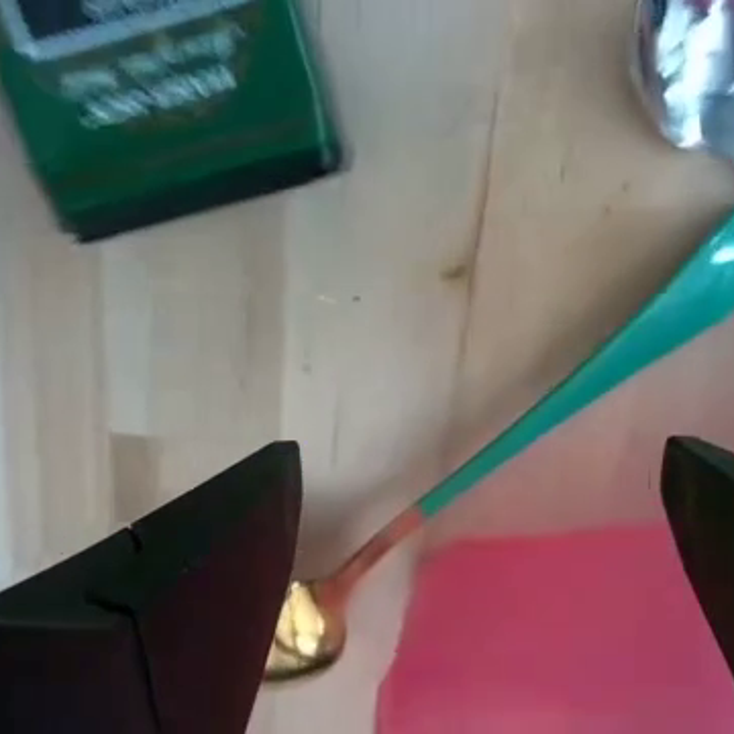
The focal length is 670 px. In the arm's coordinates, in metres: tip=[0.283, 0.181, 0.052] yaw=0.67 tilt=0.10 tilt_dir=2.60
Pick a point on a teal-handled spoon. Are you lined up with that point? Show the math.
Teal-handled spoon: pixel (604, 378)
Going straight down, the gripper lands at: (486, 374)
Offset right in the image: about 0.028 m
Offset up in the image: about 0.001 m
Image right, in the arm's axes = (cos(yaw), sin(yaw)) = (cos(0.67), sin(0.67)) = (0.784, 0.621)
Image up, in the arm's axes = (-sin(yaw), cos(yaw)) = (-0.621, 0.784)
Move = offset right * image right + offset up * image up = 0.028 * (0.784, 0.621) + 0.001 * (-0.621, 0.784) = (0.021, 0.018) m
Goal = tip + move = (0.283, 0.181) + (0.021, 0.018) = (0.304, 0.199) m
Length of the move = sqrt(0.021^2 + 0.018^2) = 0.028 m
Lined up (within 0.02 m)? 0.028 >= 0.02, so no
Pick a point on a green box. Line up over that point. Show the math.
Green box: pixel (153, 92)
Going straight down, the gripper lands at: (486, 374)
Offset right in the image: about -0.063 m
Offset up in the image: about 0.062 m
Image right, in the arm's axes = (cos(yaw), sin(yaw)) = (cos(0.67), sin(0.67)) = (0.784, 0.621)
Image up, in the arm's axes = (-sin(yaw), cos(yaw)) = (-0.621, 0.784)
Move = offset right * image right + offset up * image up = -0.063 * (0.784, 0.621) + 0.062 * (-0.621, 0.784) = (-0.088, 0.009) m
Goal = tip + move = (0.283, 0.181) + (-0.088, 0.009) = (0.195, 0.190) m
Length of the move = sqrt((-0.088)^2 + 0.009^2) = 0.088 m
Lined up already (within 0.02 m)? 0.088 >= 0.02, so no
